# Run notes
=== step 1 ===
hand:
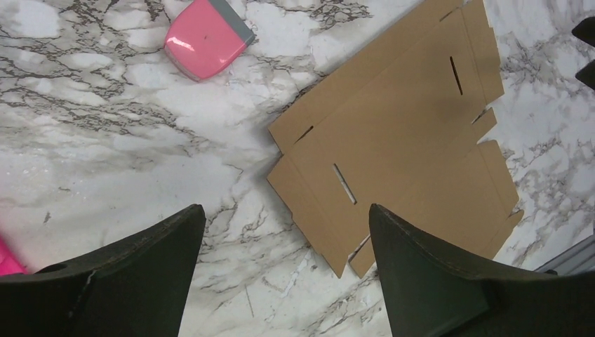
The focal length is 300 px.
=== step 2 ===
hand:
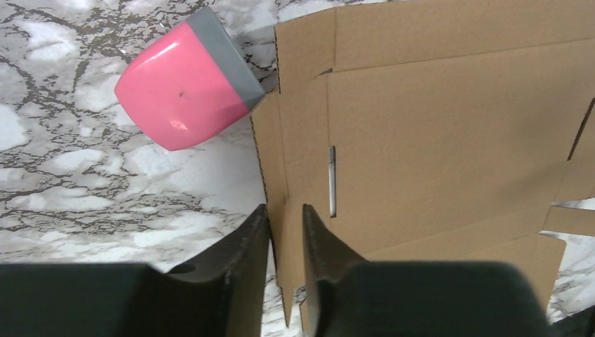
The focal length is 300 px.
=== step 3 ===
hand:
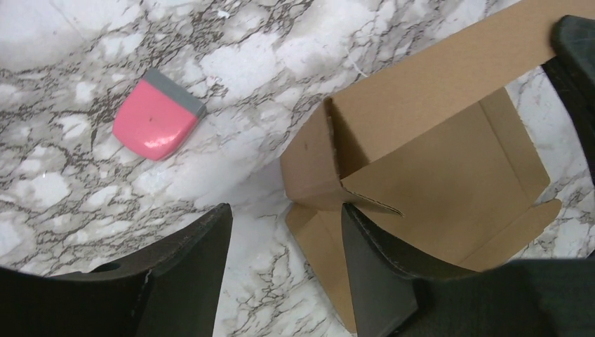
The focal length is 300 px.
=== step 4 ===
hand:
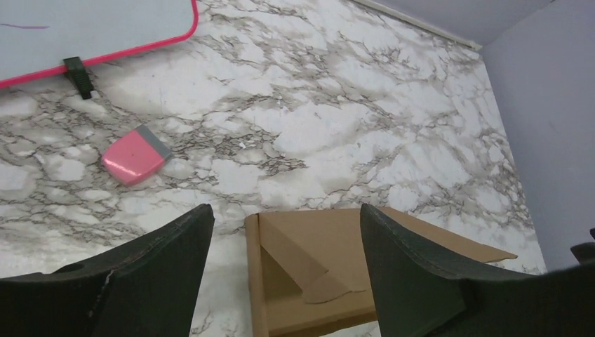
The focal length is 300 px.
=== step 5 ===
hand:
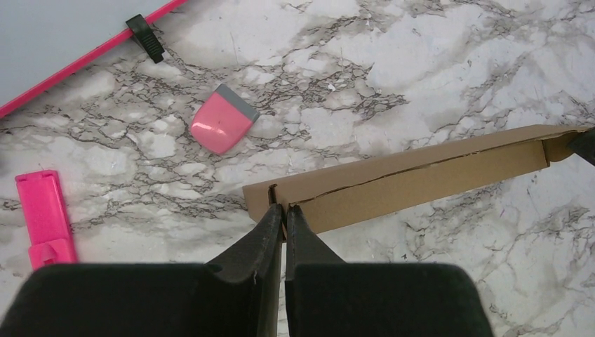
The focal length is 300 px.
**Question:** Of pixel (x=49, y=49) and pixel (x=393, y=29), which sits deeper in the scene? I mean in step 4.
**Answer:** Pixel (x=393, y=29)

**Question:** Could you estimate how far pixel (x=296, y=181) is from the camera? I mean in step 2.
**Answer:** Roughly 16.9 centimeters

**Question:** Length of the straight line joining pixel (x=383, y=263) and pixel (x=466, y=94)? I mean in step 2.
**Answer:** Roughly 17.9 centimeters

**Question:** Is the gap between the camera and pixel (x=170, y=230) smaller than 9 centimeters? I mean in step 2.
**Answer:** Nope

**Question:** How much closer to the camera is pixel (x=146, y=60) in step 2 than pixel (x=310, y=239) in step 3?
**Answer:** 12.5 centimeters

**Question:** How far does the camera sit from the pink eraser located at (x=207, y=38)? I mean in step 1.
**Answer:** Roughly 19.9 centimeters

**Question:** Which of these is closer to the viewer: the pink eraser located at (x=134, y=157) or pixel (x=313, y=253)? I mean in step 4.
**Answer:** Pixel (x=313, y=253)

